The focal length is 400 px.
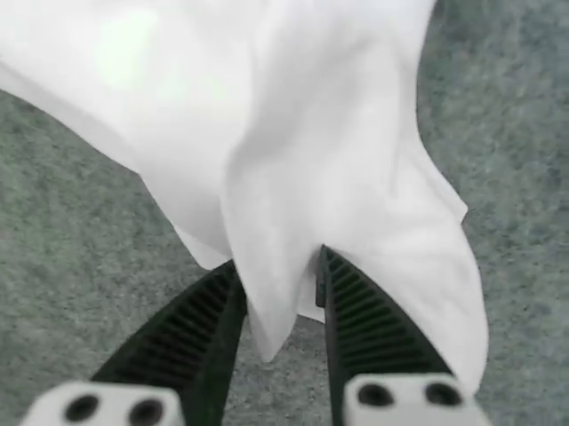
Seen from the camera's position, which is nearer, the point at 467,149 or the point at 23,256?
the point at 467,149

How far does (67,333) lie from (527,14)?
0.190 m

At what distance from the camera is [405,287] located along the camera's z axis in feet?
0.440

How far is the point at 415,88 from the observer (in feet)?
0.370

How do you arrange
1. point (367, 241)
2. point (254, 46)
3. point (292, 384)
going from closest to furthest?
point (254, 46) → point (367, 241) → point (292, 384)

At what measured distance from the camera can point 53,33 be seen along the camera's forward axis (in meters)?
0.110

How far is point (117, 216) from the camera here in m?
0.137

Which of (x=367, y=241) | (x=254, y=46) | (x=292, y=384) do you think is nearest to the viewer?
(x=254, y=46)

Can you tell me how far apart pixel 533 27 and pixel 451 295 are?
8.3 centimetres

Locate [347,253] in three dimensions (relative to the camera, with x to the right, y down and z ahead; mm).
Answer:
(22, 15, 132)

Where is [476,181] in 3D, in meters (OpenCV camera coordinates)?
(0.061, -0.008, 0.125)

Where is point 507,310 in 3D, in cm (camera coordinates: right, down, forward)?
(8.2, 3.7, 14.6)

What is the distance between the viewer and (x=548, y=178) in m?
0.123

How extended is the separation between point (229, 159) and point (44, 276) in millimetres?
90

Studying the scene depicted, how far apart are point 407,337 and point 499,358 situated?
0.092 meters

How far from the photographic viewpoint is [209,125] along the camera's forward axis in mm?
114

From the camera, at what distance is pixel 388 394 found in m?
0.075

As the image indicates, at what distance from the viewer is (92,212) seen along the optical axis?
13.7 centimetres

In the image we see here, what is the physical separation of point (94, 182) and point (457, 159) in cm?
11.4

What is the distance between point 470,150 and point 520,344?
0.085 meters

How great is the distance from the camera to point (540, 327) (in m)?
0.150

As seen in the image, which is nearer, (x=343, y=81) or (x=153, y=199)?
(x=343, y=81)

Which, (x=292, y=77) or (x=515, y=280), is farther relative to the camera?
(x=515, y=280)
